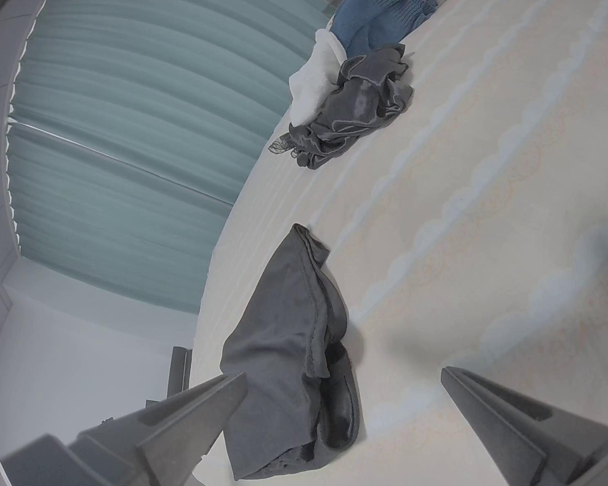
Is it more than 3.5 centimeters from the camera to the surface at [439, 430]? Yes.
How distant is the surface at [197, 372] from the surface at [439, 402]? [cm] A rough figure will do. Best guess: 97 centimeters.
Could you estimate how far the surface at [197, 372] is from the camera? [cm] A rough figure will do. 76 centimeters from the camera.
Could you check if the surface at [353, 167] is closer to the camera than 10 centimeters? No.
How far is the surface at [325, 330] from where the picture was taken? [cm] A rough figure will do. Estimated at 15 centimeters.
